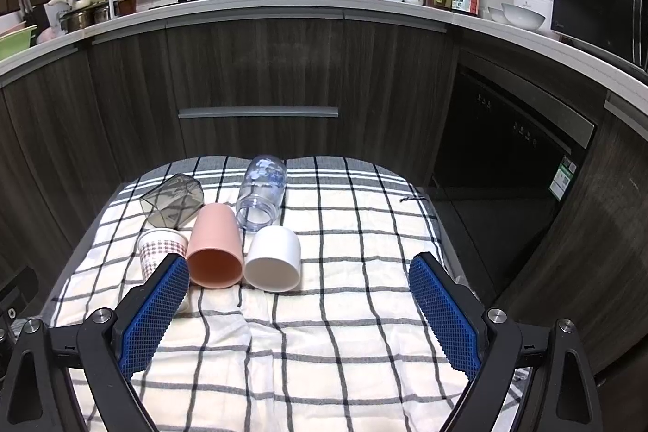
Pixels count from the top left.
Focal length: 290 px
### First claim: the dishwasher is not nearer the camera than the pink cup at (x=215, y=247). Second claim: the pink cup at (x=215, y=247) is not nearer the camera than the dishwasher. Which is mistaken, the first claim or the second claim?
the second claim

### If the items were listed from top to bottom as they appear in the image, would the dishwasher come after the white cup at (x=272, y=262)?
no

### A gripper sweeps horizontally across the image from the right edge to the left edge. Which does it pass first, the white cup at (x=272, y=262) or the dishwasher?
the dishwasher

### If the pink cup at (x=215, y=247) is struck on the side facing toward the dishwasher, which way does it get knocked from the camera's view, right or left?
left

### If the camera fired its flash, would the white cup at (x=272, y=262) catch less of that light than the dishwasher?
no

